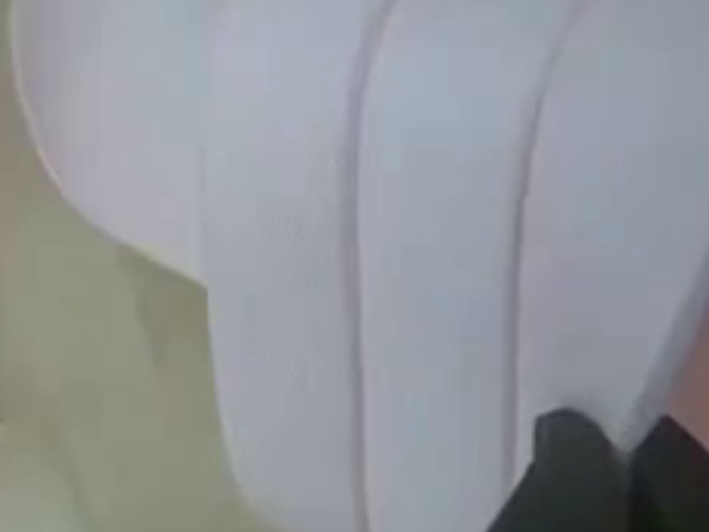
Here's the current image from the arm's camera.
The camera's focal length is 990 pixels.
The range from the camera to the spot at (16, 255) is 11.5 inches.
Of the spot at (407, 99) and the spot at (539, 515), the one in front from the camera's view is the spot at (539, 515).
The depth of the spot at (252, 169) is 5.3 inches.
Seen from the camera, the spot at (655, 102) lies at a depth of 4.1 inches.
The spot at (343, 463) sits 5.4 inches from the camera.
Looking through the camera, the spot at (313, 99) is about 5.0 inches away.
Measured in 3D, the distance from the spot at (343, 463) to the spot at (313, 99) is 1.9 inches.
